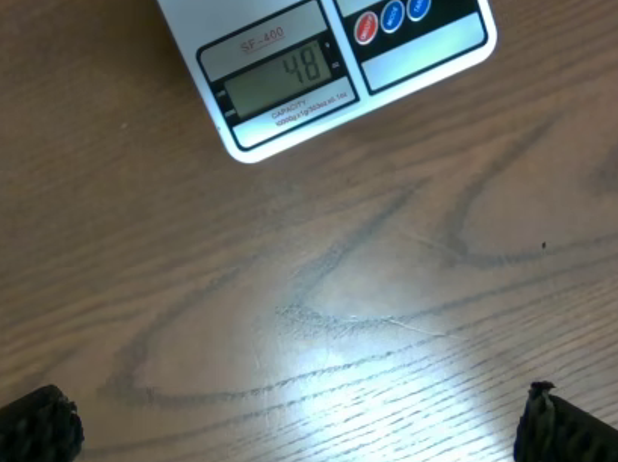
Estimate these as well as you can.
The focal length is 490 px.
Q1. how far ahead of the gripper tips is the display seen at <293, 73> along its axis
(Unit: inches) No need to be exact.
A1. About 8 inches.

Q2. How much space is there between your fingertips and the white digital kitchen scale seen at <307, 47> in inches? No need to be exact.
A2. About 8 inches.

